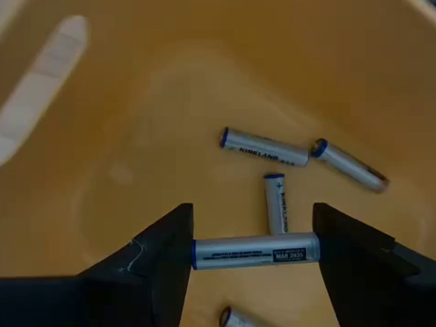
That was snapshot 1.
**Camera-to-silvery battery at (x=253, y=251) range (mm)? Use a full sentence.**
The distance between the camera and the silvery battery at (x=253, y=251) comes out to 95mm.

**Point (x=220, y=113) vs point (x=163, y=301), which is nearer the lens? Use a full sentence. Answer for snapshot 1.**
Of point (x=163, y=301) and point (x=220, y=113), the one nearer the lens is point (x=163, y=301).

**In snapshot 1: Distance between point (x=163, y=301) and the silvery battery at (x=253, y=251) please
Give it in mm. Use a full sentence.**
Measured point to point, point (x=163, y=301) and the silvery battery at (x=253, y=251) are 36mm apart.

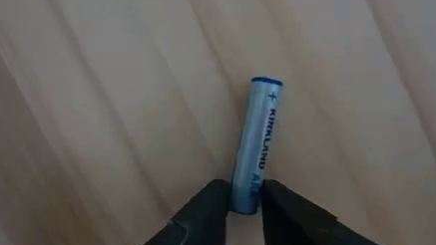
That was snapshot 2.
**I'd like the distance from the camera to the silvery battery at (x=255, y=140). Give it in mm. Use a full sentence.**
The distance between the lens and the silvery battery at (x=255, y=140) is 98mm.

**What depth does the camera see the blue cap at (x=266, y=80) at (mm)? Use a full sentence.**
The camera sees the blue cap at (x=266, y=80) at a depth of 99mm.

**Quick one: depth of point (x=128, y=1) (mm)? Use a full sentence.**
The image puts point (x=128, y=1) at a depth of 102mm.

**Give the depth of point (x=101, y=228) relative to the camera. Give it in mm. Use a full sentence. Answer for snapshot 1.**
Relative to the camera, point (x=101, y=228) sits at a depth of 142mm.

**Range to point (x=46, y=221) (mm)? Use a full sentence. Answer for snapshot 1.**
As far as I can tell, point (x=46, y=221) is 139mm from the camera.

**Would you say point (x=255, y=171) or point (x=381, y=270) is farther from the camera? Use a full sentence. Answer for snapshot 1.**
Of point (x=255, y=171) and point (x=381, y=270), the one farther from the camera is point (x=255, y=171).

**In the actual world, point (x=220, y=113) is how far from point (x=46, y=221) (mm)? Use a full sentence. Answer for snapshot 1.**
The segment joining point (x=220, y=113) and point (x=46, y=221) has a length of 98mm.

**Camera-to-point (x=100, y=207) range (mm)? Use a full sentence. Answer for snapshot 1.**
As far as I can tell, point (x=100, y=207) is 142mm from the camera.

